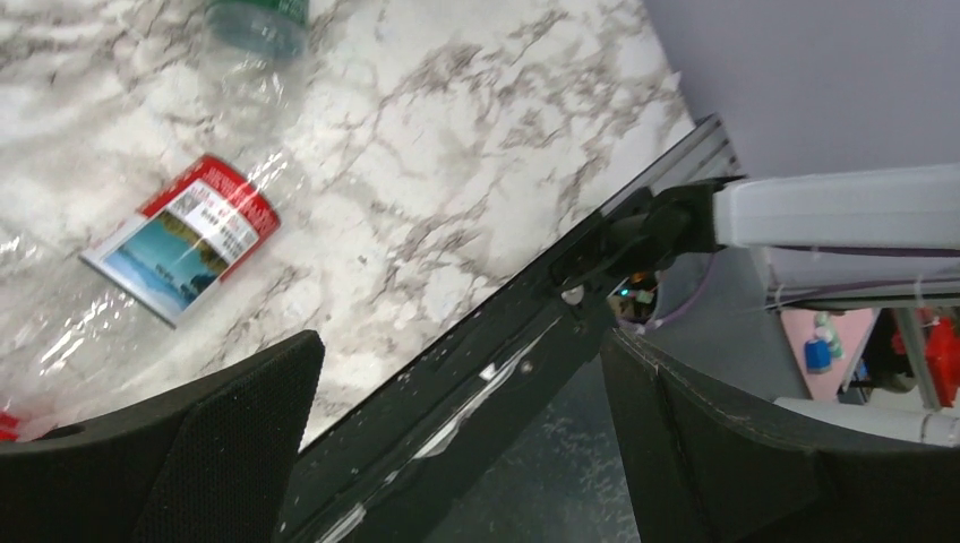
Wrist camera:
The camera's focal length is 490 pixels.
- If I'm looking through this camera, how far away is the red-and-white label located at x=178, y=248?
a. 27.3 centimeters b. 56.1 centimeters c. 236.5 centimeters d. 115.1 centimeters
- a
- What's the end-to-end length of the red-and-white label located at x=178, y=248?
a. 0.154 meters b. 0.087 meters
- b
